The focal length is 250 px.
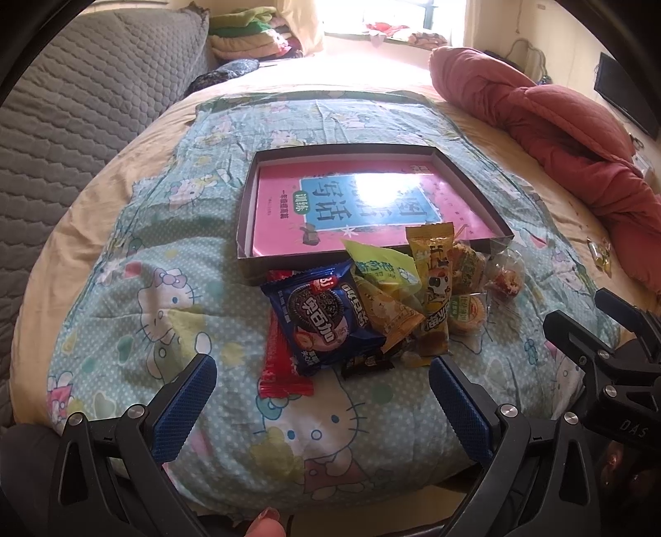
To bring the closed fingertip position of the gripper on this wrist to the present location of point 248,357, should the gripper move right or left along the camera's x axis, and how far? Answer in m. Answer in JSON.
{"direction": "left", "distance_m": 0.060}

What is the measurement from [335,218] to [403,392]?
0.647 ft

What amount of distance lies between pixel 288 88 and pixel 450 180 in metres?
0.65

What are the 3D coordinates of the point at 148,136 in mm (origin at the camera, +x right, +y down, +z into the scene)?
(-474, -395, 475)

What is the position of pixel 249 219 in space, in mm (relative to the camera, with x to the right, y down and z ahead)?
(-84, -71, 268)

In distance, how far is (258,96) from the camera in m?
0.56

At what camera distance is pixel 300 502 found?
0.14 m

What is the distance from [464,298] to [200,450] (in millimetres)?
249

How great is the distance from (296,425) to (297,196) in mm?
261

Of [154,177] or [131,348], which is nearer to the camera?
[131,348]

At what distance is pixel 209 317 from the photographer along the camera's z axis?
7.86 inches

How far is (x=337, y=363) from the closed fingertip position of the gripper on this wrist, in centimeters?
6.7

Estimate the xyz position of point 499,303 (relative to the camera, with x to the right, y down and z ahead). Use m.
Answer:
(0.180, 0.021, 0.220)

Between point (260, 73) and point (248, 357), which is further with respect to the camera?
point (260, 73)

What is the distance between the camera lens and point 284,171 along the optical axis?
1.140 ft

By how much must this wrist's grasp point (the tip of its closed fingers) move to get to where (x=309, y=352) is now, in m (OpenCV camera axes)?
(-0.011, 0.013, 0.041)

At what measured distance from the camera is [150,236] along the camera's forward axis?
11.00 inches

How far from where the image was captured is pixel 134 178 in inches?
13.73

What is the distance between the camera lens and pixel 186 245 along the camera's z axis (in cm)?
26.7

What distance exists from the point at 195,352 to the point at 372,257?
155 millimetres

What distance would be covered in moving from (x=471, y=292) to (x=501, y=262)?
0.173 ft

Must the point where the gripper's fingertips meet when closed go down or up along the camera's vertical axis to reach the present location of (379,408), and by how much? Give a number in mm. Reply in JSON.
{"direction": "down", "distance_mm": 57}

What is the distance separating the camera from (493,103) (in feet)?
1.74

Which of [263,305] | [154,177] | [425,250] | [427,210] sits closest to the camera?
[425,250]

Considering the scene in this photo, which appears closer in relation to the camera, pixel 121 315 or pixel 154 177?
pixel 121 315

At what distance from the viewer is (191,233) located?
28.1cm

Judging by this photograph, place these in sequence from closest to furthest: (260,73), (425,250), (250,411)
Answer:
1. (250,411)
2. (425,250)
3. (260,73)
